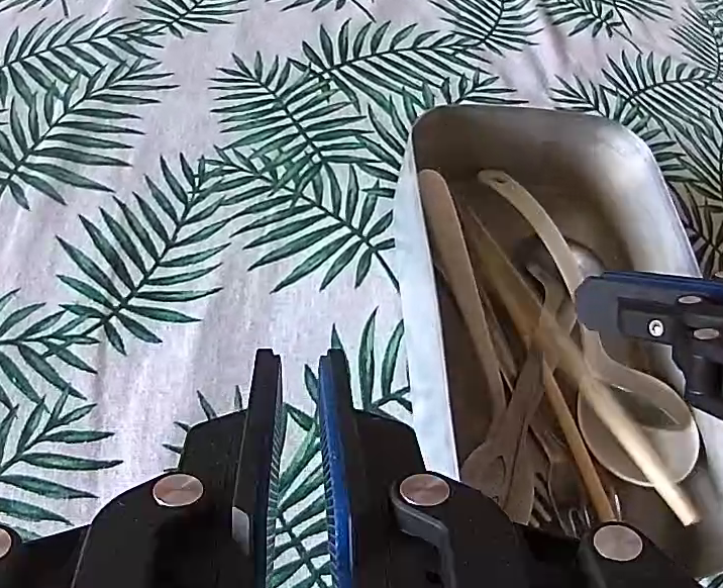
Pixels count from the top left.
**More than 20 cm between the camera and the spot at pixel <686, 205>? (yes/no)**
yes

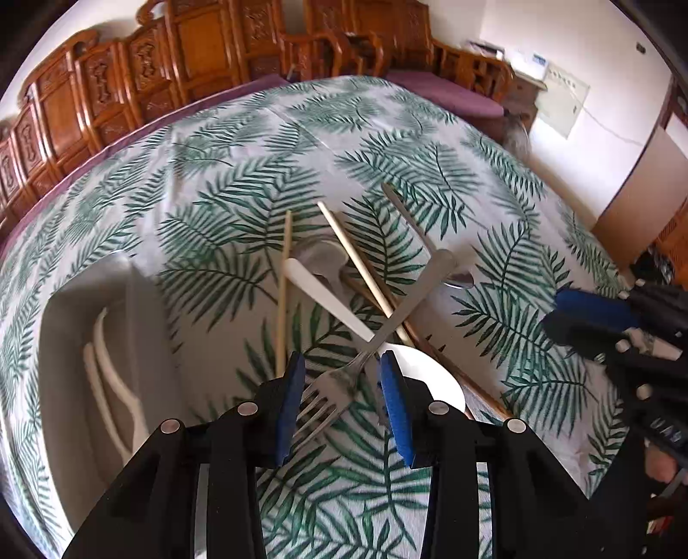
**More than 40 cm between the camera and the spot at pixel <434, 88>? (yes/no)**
yes

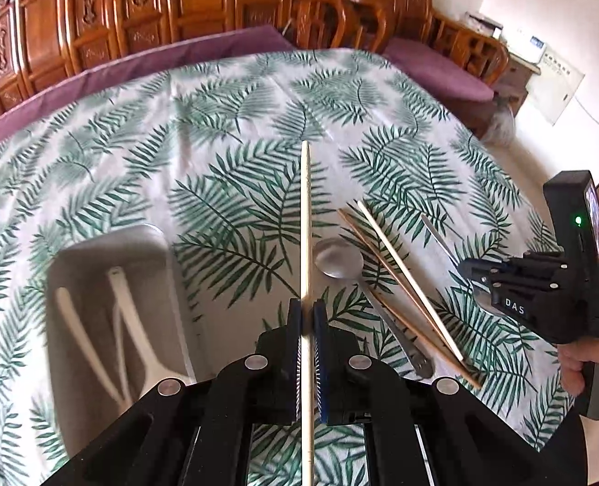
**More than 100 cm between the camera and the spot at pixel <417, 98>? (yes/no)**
no

